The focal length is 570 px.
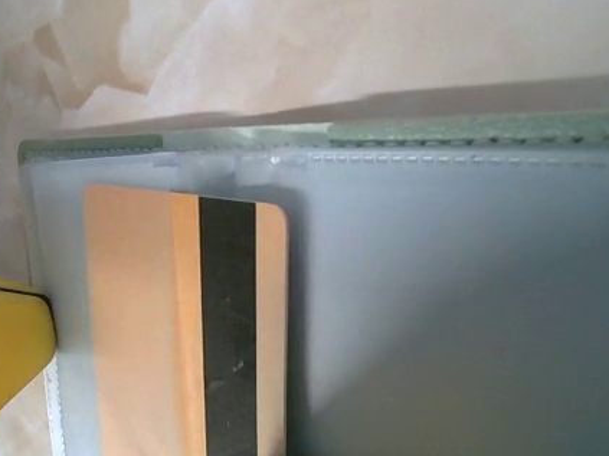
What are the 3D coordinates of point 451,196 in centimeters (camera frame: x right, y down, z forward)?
(1.8, -0.4, 7.3)

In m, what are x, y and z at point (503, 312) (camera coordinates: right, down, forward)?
(0.024, 0.010, 0.070)

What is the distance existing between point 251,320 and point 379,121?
0.036 meters

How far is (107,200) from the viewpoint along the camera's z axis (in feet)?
0.361

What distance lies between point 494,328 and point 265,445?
43 mm

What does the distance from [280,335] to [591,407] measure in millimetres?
43

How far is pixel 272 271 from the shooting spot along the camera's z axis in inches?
3.38

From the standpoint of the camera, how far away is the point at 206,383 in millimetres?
96

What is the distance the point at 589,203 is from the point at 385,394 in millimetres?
37

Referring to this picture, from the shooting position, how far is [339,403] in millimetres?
86

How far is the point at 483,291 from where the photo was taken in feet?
0.234

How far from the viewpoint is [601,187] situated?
0.063 metres

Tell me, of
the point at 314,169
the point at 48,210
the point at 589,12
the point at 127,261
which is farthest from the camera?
the point at 48,210

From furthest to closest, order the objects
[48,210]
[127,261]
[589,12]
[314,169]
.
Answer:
[48,210], [127,261], [314,169], [589,12]

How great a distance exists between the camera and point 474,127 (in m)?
0.073

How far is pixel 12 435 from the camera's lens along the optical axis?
0.634ft

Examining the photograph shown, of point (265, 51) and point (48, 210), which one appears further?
point (48, 210)

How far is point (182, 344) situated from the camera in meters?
0.099

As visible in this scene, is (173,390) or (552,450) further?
(173,390)

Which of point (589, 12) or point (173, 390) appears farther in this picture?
point (173, 390)

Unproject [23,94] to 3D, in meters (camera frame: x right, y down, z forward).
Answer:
(-0.073, -0.035, 0.147)

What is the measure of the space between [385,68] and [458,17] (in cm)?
1.2
